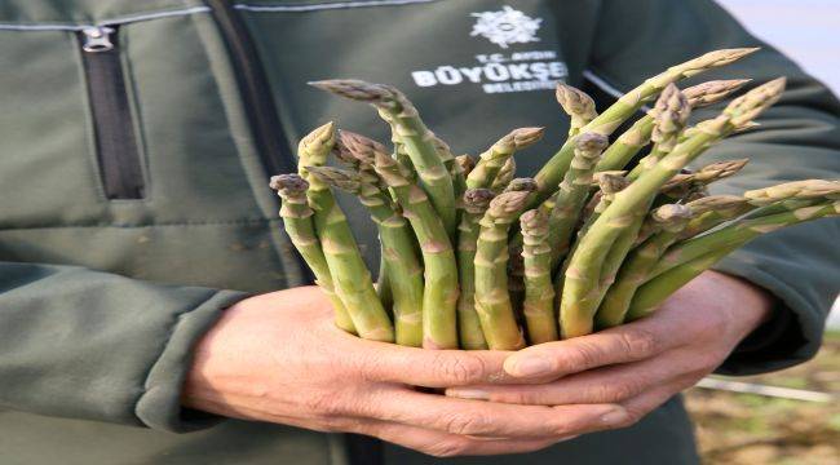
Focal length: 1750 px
### What is the longest measurement of the jacket zipper at pixel <111, 115>?
a. 2 in
b. 4 in
b.

### For the log: distance between the jacket zipper at pixel <111, 115> and the asparagus spear at pixel <641, 200>?
a. 7 in
b. 13 in
b.

### How about the jacket zipper at pixel <111, 115>, does it exceed 0.41 in across?
a. Yes
b. No
a.

### Before the grasp: does the asparagus spear at pixel <641, 200> fit within a 1 in grip aperture?
a. Yes
b. No
a.

